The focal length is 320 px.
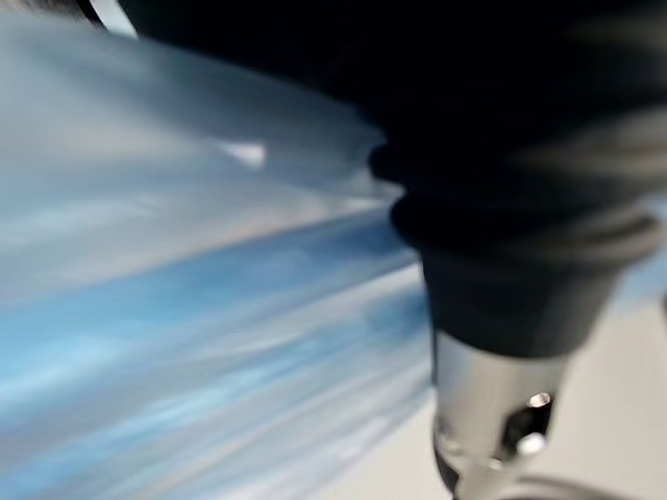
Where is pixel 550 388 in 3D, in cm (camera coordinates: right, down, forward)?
(4.4, 2.5, 6.8)

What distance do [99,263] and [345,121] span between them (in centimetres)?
7.8

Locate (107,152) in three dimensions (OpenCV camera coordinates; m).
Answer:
(-0.057, -0.029, 0.081)

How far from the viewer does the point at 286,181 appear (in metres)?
0.10

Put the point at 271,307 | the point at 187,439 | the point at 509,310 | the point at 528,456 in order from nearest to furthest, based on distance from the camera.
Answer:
the point at 509,310
the point at 528,456
the point at 271,307
the point at 187,439

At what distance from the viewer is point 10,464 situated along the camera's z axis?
8.4 centimetres

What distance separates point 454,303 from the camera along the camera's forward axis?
6.1 cm

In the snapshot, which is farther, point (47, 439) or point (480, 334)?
point (47, 439)

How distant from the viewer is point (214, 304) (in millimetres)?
103

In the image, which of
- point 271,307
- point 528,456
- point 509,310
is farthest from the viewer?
point 271,307

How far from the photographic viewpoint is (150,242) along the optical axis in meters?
0.09

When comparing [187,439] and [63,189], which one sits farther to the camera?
[187,439]

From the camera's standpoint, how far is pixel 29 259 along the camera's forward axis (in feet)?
0.26

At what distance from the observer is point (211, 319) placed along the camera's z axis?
104 millimetres

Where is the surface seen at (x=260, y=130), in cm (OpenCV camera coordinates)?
(-2.2, -3.9, 9.2)

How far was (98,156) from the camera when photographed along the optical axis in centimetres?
8.0

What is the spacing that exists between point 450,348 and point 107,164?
0.305 feet

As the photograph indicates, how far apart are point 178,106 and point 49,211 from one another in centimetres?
4.0

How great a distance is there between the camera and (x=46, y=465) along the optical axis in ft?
0.32

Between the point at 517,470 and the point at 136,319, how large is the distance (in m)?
0.11

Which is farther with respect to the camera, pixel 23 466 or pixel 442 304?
pixel 23 466

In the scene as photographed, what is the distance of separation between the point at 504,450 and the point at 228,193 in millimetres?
98

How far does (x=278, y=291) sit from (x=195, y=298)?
25 mm
